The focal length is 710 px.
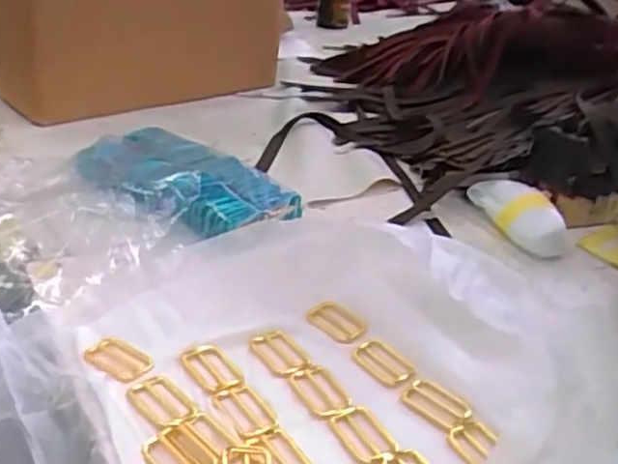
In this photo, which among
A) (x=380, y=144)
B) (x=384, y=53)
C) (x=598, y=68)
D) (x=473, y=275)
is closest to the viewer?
(x=473, y=275)

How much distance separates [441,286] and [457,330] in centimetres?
3.4

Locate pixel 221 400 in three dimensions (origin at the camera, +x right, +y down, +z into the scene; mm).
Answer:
(-58, 111, 466)

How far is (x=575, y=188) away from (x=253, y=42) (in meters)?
0.62

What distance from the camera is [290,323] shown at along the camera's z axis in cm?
54.2

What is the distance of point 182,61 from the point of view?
3.854 ft

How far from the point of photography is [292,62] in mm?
1138

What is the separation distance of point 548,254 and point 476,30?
471 mm

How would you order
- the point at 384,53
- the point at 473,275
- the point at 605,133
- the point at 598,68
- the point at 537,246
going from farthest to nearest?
the point at 384,53 > the point at 598,68 > the point at 605,133 > the point at 537,246 > the point at 473,275

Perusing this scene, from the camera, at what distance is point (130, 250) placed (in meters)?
0.59

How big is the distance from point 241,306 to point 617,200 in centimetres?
42.9

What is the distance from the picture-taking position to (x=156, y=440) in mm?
425

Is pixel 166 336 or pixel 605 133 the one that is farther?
pixel 605 133

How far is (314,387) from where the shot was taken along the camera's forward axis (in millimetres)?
490

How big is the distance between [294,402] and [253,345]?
0.196 ft

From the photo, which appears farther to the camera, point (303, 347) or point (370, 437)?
point (303, 347)

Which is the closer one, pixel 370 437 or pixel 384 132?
pixel 370 437

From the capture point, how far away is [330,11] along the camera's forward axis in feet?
4.36

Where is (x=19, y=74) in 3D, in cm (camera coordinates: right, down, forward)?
(-43.5, -23.6, 104.7)

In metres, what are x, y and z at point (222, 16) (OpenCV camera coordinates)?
(-0.130, -0.322, 1.058)

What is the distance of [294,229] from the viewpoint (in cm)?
55.9

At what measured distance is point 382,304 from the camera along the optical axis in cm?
55.5

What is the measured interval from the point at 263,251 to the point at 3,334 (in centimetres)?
20.0
